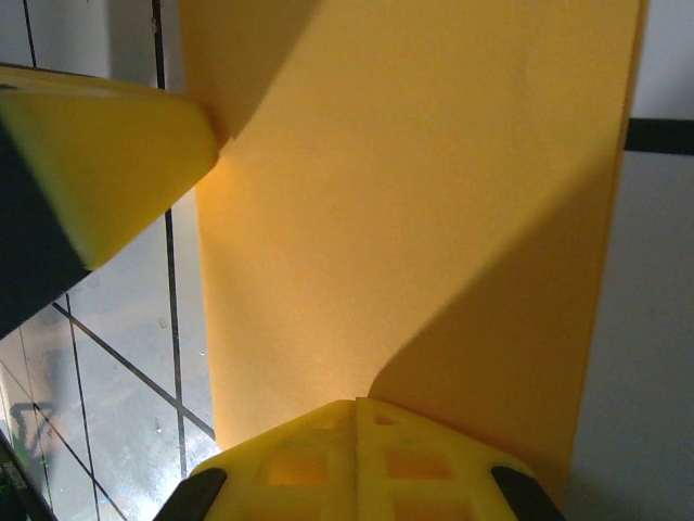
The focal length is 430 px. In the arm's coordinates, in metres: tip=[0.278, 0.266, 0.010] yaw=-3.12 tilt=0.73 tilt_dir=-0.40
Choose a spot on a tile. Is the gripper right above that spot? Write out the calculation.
Tile: at (133, 428)
Where the gripper would land: (362, 419)
Offset right in the image ~ -0.127 m
Offset up in the image ~ -0.050 m
Image right, in the arm's axes = (cos(yaw), sin(yaw)) = (cos(-3.12), sin(-3.12)) = (-1.000, -0.022)
Image up, in the arm's axes = (-sin(yaw), cos(yaw)) = (0.022, -1.000)
Move = offset right * image right + offset up * image up = -0.127 * (-1.000, -0.022) + (-0.050) * (0.022, -1.000) = (0.126, 0.053) m
Goal = tip + move = (0.278, 0.266) + (0.126, 0.053) = (0.404, 0.319) m
Distance to move = sqrt(0.126**2 + 0.053**2) = 0.137 m
Lined up (within 0.02 m)? 0.137 >= 0.02, so no
